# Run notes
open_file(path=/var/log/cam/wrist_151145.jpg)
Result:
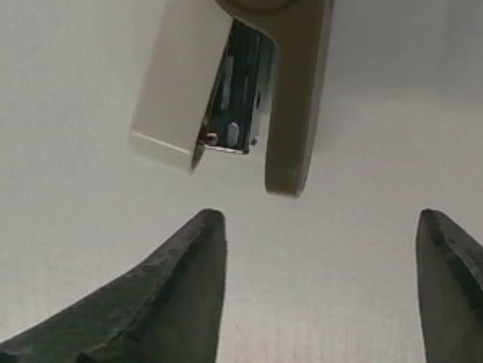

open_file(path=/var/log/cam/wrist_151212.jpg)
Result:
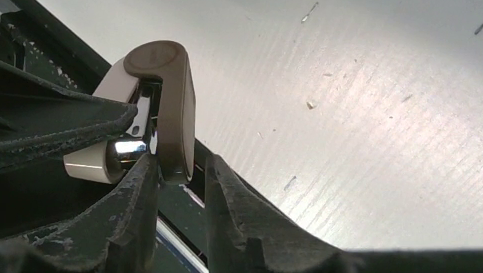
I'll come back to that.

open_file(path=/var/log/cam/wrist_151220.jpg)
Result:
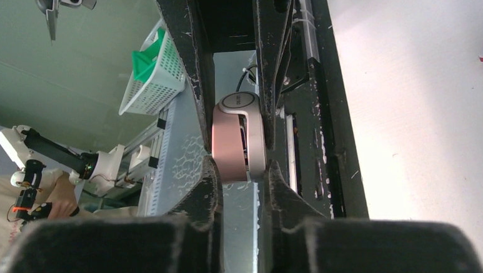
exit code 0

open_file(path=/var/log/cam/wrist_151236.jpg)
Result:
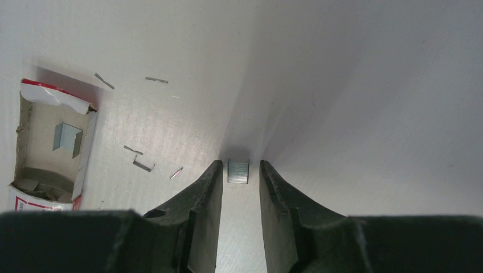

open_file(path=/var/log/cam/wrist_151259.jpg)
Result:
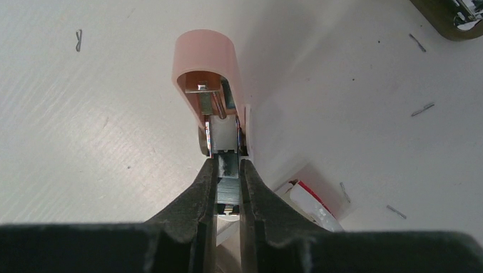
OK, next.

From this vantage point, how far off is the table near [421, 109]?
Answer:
About 16.3 cm.
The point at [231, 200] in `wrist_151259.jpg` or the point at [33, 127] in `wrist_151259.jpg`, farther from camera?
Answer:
The point at [33, 127] in `wrist_151259.jpg`.
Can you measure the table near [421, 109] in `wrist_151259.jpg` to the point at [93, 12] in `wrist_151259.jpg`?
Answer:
About 18.8 cm.
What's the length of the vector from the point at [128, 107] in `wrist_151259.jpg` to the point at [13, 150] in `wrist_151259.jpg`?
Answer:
About 8.2 cm.
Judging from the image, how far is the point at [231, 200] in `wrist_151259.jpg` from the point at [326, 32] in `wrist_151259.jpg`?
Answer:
About 10.0 cm.
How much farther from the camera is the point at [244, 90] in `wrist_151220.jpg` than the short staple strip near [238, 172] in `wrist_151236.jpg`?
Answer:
37.9 cm.
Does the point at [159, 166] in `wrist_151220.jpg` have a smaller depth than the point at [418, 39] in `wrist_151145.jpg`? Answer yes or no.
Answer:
No.
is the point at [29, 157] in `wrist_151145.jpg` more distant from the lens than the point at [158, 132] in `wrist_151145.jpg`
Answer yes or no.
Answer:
Yes.
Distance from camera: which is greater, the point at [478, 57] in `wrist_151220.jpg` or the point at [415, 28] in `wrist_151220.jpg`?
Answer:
The point at [415, 28] in `wrist_151220.jpg`.
